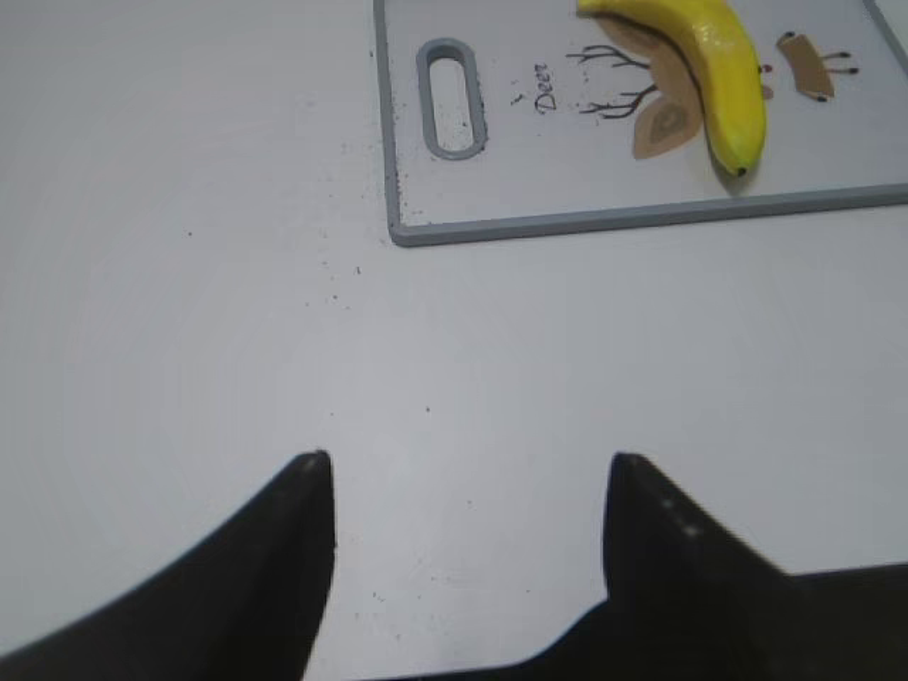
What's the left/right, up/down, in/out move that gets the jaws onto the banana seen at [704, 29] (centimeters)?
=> right: 15.3, then up: 9.0, then forward: 38.4
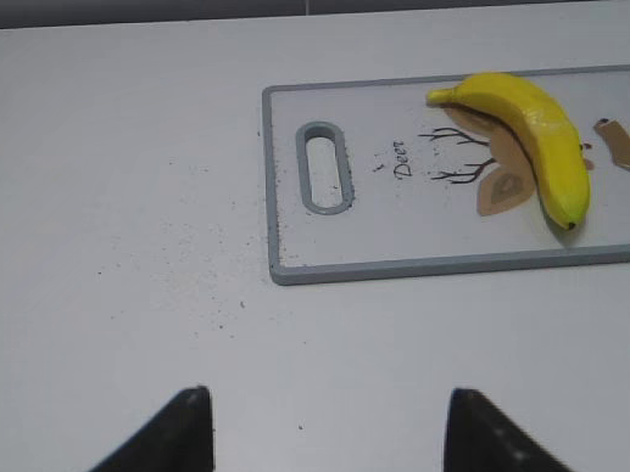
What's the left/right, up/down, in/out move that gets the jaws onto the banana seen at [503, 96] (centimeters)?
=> right: 14.6, then up: 3.8, then forward: 40.8
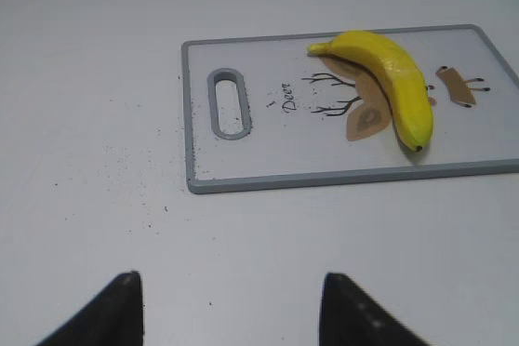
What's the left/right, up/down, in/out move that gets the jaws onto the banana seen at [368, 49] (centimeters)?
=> right: 14.9, then up: 3.8, then forward: 40.4
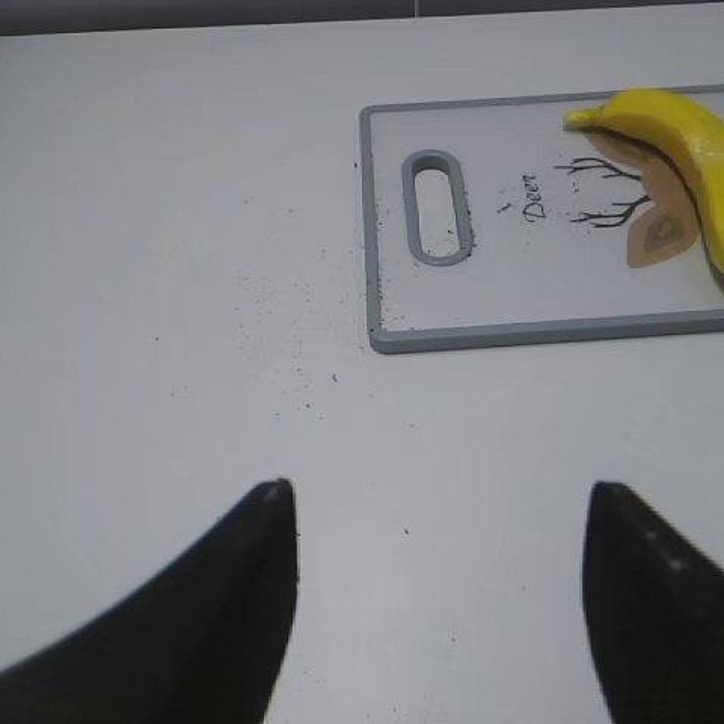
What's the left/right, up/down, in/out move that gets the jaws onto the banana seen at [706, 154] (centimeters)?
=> right: 16.7, then up: 2.0, then forward: 36.7
